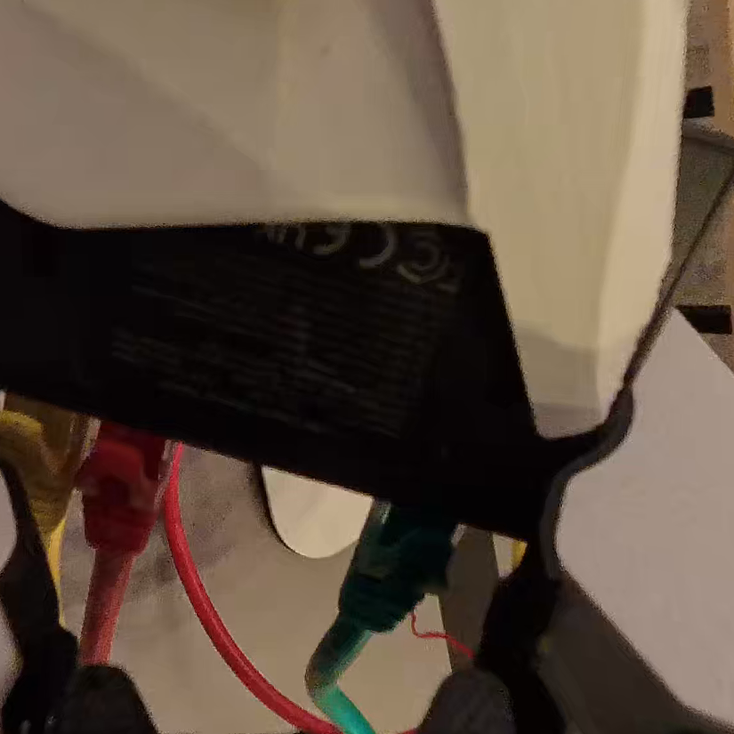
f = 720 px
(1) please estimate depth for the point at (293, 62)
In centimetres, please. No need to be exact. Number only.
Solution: 5
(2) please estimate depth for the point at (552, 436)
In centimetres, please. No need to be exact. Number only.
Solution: 8
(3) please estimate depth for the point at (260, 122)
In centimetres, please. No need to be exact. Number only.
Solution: 6
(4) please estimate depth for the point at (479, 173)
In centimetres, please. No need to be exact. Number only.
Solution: 5
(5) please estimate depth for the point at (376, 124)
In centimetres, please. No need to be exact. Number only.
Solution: 6
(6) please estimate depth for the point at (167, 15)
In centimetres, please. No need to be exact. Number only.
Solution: 5
